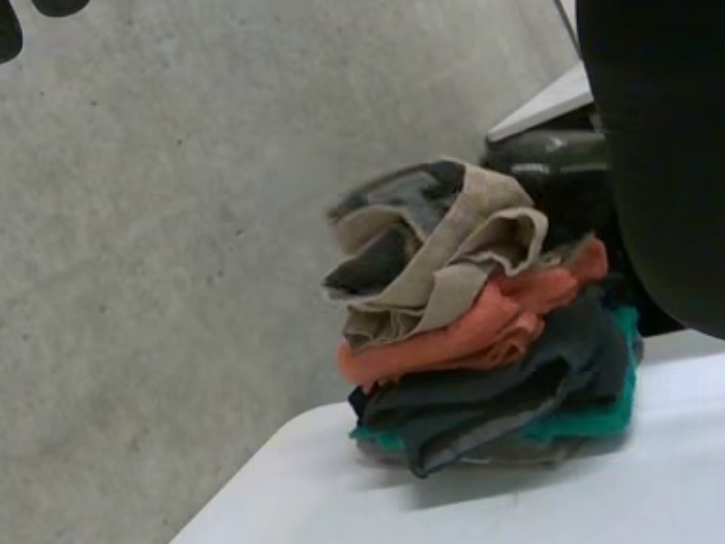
(1) Estimate the real-world distance between point (502, 280) and point (350, 92). I need it in inches.
Solution: Roughly 33.2 in in a straight line.
(2) camera to point (350, 92) distance pls
I need it in inches.
Solution: It's about 52.0 in away.
(3) What is the true 3D distance from point (331, 436) to point (68, 242) in inches?
Solution: About 14.2 in apart.
(4) Range to point (331, 436) in inches?
Solution: Around 33.3 in.
(5) I'd like to know the distance between point (639, 376) and point (483, 85). I need it in inches.
Solution: I'd say 51.2 in.
(6) Point (68, 242) and point (483, 85): which one is nearer to the camera?
Solution: Point (68, 242) is in front.
(7) Can you tell if point (639, 376) is closer to the camera than point (262, 308)?
Solution: yes
